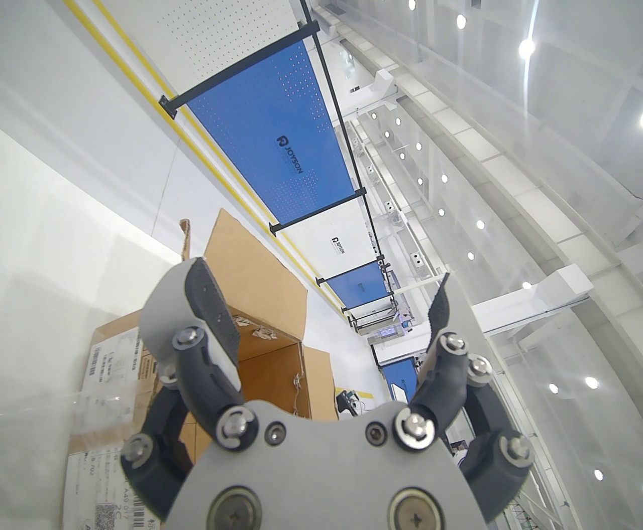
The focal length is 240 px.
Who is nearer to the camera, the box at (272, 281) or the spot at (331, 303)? box at (272, 281)
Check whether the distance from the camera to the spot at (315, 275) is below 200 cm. no
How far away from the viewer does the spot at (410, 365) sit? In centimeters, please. 631.2
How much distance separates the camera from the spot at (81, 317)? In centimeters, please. 28.6
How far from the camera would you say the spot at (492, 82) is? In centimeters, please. 593.6
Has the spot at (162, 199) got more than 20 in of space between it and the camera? yes
